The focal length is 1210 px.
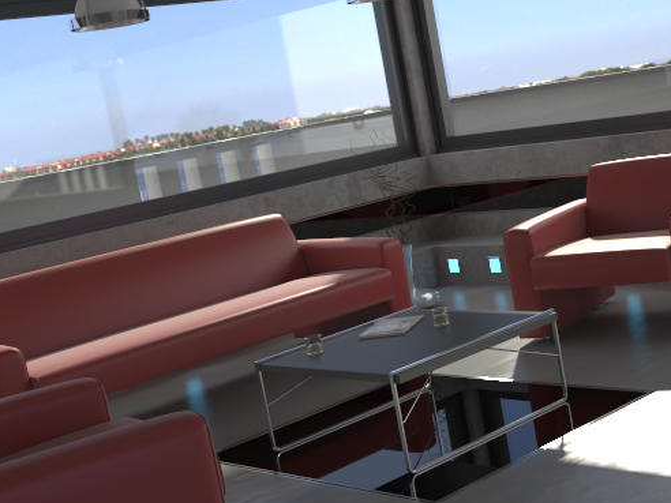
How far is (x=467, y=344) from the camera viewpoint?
511 cm

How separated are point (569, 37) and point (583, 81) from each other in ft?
1.07

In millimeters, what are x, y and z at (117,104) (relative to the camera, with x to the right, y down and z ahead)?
(-1408, -962, 8135)

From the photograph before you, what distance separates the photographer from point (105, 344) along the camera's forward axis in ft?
20.7

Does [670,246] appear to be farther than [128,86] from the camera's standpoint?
No

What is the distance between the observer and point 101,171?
805 centimetres

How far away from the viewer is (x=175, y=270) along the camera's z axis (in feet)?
23.7

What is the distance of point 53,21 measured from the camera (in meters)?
7.87

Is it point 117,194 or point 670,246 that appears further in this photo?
point 117,194

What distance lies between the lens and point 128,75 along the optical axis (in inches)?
322

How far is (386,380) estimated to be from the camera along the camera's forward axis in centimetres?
490

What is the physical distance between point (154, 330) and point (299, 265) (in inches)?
60.0

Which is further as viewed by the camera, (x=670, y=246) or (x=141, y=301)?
(x=141, y=301)

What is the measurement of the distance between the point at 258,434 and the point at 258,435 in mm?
24

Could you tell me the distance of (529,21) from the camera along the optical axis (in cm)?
877

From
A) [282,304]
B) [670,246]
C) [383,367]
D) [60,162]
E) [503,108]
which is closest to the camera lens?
[383,367]

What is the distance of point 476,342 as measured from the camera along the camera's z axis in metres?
5.14

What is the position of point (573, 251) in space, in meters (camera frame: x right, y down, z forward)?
(1.28, 0.00, 6.44)

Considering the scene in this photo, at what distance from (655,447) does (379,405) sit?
1.79 m

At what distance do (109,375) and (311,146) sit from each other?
11.6 feet

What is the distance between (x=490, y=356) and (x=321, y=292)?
1.01 meters

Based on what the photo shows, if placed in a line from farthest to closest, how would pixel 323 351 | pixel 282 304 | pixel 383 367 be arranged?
pixel 282 304 → pixel 323 351 → pixel 383 367

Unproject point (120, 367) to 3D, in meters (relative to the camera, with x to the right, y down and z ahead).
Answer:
(-1.03, 0.56, 6.03)
